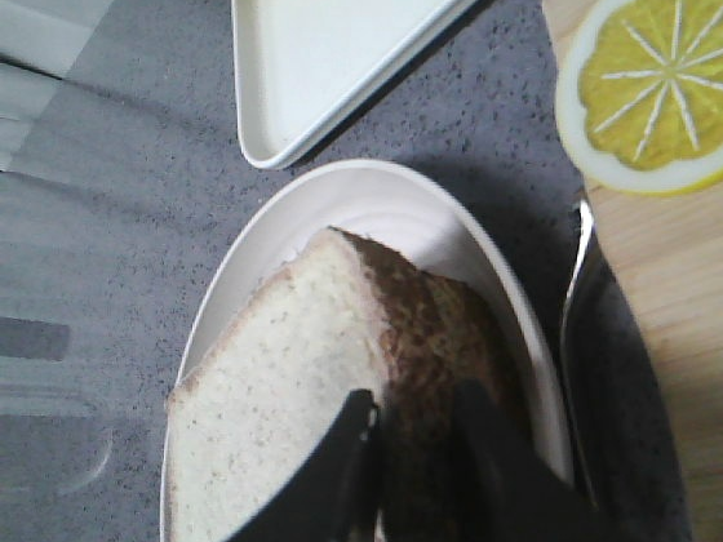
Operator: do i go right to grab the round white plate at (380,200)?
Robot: no
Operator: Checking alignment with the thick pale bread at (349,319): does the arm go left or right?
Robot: left
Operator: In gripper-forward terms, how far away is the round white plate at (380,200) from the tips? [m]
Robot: 0.11
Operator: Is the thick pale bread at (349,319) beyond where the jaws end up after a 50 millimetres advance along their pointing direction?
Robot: no
